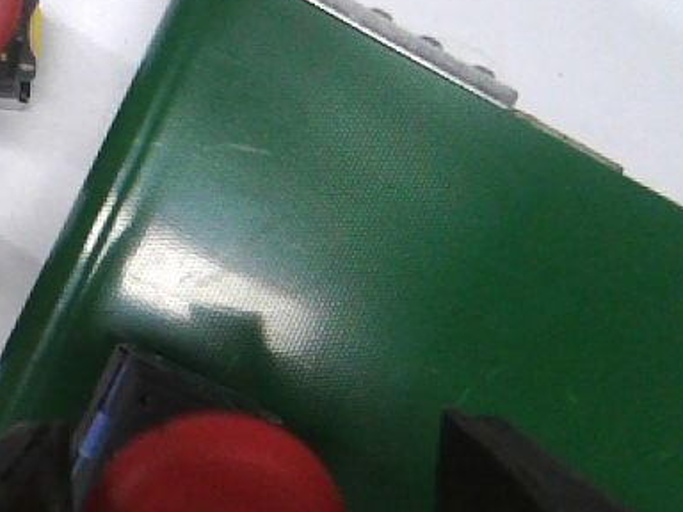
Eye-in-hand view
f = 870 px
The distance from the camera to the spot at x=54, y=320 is 7 in.
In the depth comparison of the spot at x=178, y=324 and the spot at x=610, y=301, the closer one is the spot at x=178, y=324.
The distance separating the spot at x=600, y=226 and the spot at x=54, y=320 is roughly 5 in.
